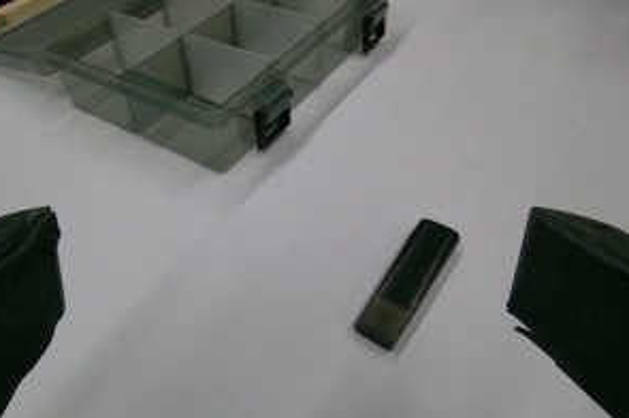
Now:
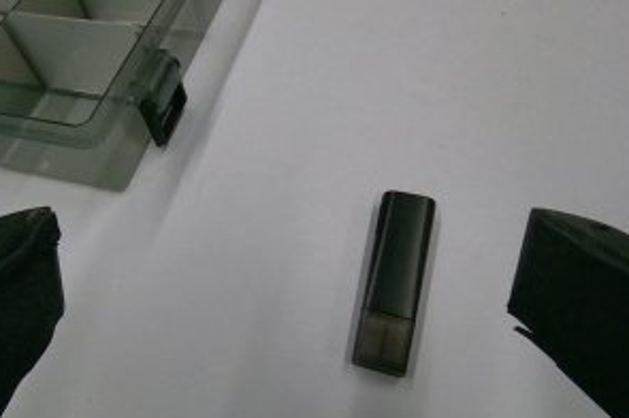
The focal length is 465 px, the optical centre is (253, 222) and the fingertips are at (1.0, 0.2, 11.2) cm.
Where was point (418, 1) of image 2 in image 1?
[499, 96]
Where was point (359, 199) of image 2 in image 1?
[398, 222]
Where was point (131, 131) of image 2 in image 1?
[242, 134]
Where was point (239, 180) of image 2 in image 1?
[311, 187]
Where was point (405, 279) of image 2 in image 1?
[418, 280]
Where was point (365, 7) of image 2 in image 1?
[452, 92]
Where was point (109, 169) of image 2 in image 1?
[219, 155]
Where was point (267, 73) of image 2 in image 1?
[357, 121]
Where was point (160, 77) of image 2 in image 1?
[275, 98]
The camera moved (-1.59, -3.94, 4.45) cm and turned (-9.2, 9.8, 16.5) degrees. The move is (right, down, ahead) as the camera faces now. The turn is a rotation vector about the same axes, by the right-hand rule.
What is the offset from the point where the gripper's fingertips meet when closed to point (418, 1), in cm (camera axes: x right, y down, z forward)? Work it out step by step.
In image 1: (499, 96)
Lens distortion: small
With the camera's turn undone = (499, 96) rotated by (9.2, -9.8, -16.5) degrees = (363, -31)
Disparity in x = 363 - 418 = -55 px
Pixels from centre = 363 - 253 = 110 px
Depth = (focal length · move right - pixels from centre · move ahead) / disparity = (465 · (-1.59) - 110 · 4.45) / (-55) = (-739.35 - 489.5) / (-55) = -1228.85 / (-55) = 22.3 cm
Right of the camera ≈ 8.0 cm
Down from the camera ≈ -10.8 cm
From the fingertips = (right, down, depth) - fingertips = (8.0, -10.8, 22.3) - (1.0, 0.2, 11.2) = (7.0, -11.0, 11.1) cm
If I closed now, would that point be between the fingertips? no
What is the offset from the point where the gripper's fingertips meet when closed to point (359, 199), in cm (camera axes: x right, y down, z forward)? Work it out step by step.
In image 1: (398, 222)
Lens distortion: small
With the camera's turn undone = (398, 222) rotated by (9.2, -9.8, -16.5) degrees = (301, 119)
Disparity in y = 119 - 199 = -80 px
Pixels from centre = 119 - 222 = -103 px
Depth = (focal length · move down - pixels from centre · move ahead) / disparity = (465 · (-3.94) - (-103) · 4.45) / (-80) = (-1832.1 - (-458.35)) / (-80) = -1373.75 / (-80) = 17.2 cm
Right of the camera = (x - centre x) · depth / focal length = (359 - 253) · 17.2 / 465 = 3.9 cm
Down from the camera = (y - centre y) · depth / focal length = (199 - 222) · 17.2 / 465 = -0.9 cm
From the fingertips = (right, down, depth) - fingertips = (3.9, -0.9, 17.2) - (1.0, 0.2, 11.2) = (2.9, -1.1, 6.0) cm
If I closed now, would that point be between the fingertips? no
